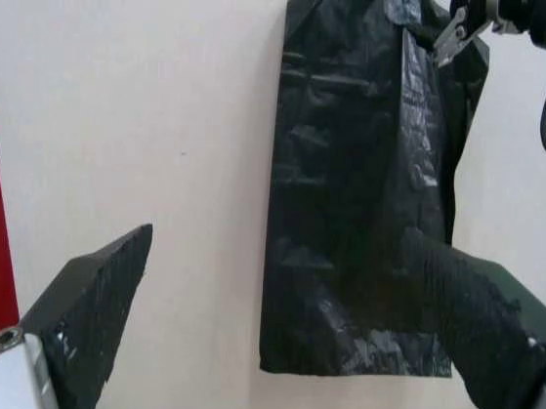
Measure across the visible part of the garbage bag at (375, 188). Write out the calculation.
Actual size: about 29.3 cm
Edge pixels: (272, 178), (454, 196)
Size in the image = sqrt((454 - 272)^2 + (196 - 178)^2) = 183 px
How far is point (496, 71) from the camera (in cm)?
53.8
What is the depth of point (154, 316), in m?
0.569
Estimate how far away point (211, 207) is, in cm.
53.2
